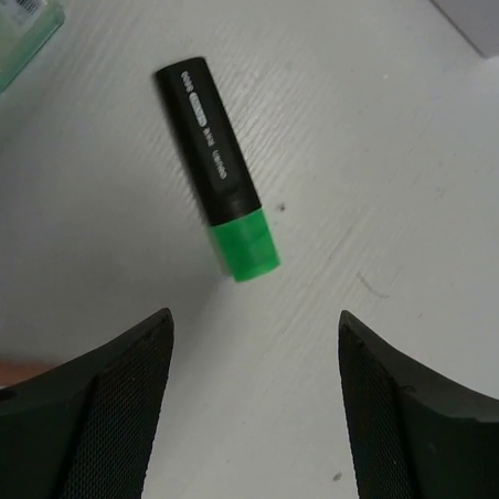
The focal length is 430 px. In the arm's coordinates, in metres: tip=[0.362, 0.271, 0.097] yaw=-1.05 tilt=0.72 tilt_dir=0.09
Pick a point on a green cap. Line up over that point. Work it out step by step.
Green cap: at (246, 245)
Spot straight below the gripper: (204, 266)
Gap right in the image ≈ 0.018 m
Gap up in the image ≈ 0.013 m
Image right, in the arm's axes = (cos(yaw), sin(yaw)) = (cos(-1.05), sin(-1.05)) = (0.498, -0.867)
Image up, in the arm's axes = (-sin(yaw), cos(yaw)) = (0.867, 0.498)
Move = gap right * image right + gap up * image up = 0.018 * (0.498, -0.867) + 0.013 * (0.867, 0.498) = (0.020, -0.009) m
Target = tip + move = (0.362, 0.271) + (0.020, -0.009) = (0.382, 0.262) m
Distance to move = sqrt(0.020^2 + (-0.009)^2) = 0.022 m
Lined up before moving (within 0.02 m)? 0.022 >= 0.02, so no
